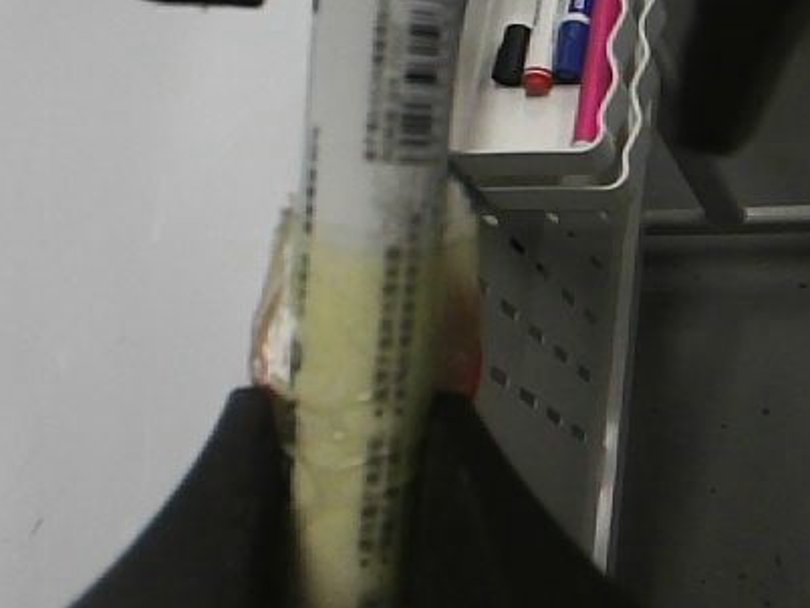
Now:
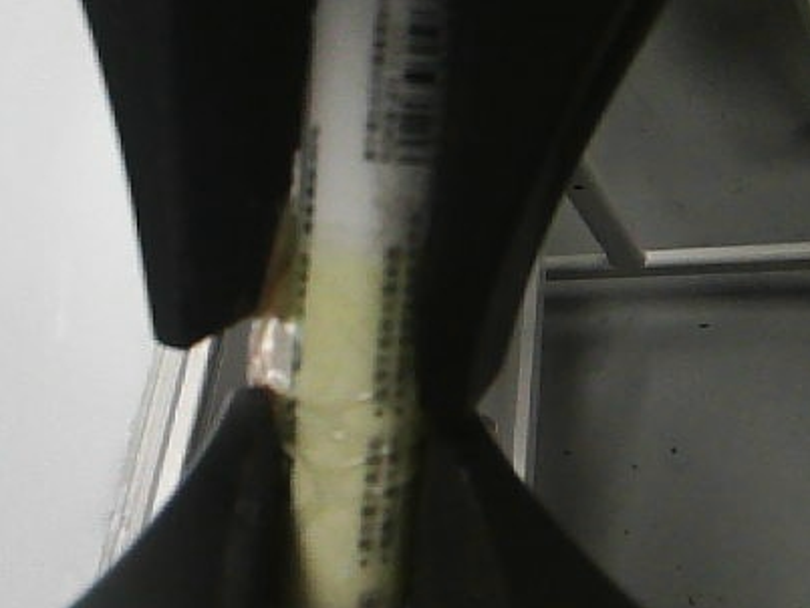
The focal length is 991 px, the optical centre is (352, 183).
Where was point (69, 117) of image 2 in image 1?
[187, 48]
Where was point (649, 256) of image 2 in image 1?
[749, 213]
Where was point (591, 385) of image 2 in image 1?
[681, 342]
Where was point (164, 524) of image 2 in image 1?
on the gripper
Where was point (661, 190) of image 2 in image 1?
[763, 145]
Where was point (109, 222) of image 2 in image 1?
[227, 154]
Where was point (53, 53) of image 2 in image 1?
out of view
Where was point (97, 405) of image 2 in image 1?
[215, 334]
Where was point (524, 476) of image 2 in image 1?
[618, 428]
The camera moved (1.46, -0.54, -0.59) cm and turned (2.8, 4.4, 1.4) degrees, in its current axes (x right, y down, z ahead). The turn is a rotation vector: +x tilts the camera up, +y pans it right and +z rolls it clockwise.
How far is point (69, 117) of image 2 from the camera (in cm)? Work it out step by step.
Match in image 1: (187, 48)
Lens distortion: small
With the camera's turn undone = (187, 48) rotated by (-2.8, -4.4, -1.4) degrees = (106, 100)
Disparity in x = 106 - 69 = 37 px
Pixels from centre = 106 - 352 = -246 px
Depth = (focal length · move right - pixels from centre · move ahead) / disparity = (991 · 1.46 - (-246) · (-0.59)) / 37 = (1446.86 - 145.14) / 37 = 1301.72 / 37 = 35.2 cm
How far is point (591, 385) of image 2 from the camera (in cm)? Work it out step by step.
Match in image 1: (681, 342)
Lens distortion: small
With the camera's turn undone = (681, 342) rotated by (-2.8, -4.4, -1.4) degrees = (605, 381)
Disparity in x = 605 - 591 = 14 px
Pixels from centre = 605 - 352 = 253 px
Depth = (focal length · move right - pixels from centre · move ahead) / disparity = (991 · 1.46 - 253 · (-0.59)) / 14 = (1446.86 - (-149.27)) / 14 = 1596.13 / 14 = 114.0 cm
